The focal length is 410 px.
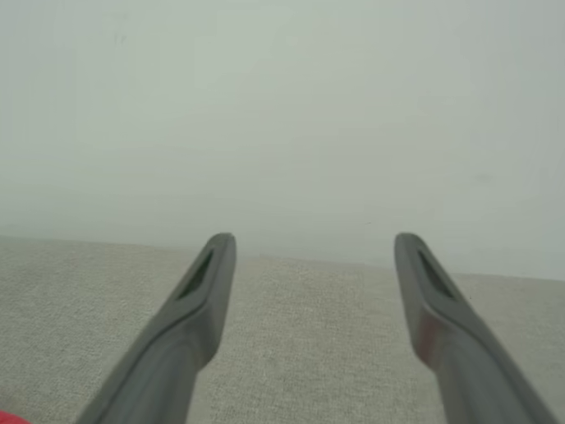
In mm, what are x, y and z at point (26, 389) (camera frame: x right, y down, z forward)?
(-180, 125, 289)

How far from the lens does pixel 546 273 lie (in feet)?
1.981

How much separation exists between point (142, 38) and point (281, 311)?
1.551ft

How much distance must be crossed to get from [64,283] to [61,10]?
0.444m

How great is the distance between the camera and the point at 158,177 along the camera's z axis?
692mm

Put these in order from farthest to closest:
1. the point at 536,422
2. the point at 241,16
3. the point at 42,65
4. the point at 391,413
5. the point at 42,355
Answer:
1. the point at 42,65
2. the point at 241,16
3. the point at 42,355
4. the point at 391,413
5. the point at 536,422

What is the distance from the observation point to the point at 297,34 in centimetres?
56.3

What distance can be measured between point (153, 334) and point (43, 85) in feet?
2.438

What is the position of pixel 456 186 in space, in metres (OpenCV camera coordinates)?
(0.260, -0.040, 0.589)

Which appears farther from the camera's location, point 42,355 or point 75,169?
point 75,169

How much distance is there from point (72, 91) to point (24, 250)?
0.939ft

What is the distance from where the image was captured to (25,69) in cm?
68.0

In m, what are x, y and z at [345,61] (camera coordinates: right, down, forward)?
(0.088, -0.210, 0.561)

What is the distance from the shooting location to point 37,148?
0.731m

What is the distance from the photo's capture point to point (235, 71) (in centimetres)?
60.0

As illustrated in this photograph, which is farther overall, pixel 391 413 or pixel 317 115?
pixel 317 115

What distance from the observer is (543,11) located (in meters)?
0.486

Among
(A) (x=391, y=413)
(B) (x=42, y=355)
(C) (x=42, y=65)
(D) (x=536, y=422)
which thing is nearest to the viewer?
(D) (x=536, y=422)

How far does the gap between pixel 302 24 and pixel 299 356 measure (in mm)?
444

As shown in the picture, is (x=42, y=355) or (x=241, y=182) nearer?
(x=42, y=355)

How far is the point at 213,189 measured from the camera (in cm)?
67.7

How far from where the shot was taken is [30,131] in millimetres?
722

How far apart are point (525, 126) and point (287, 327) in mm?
442
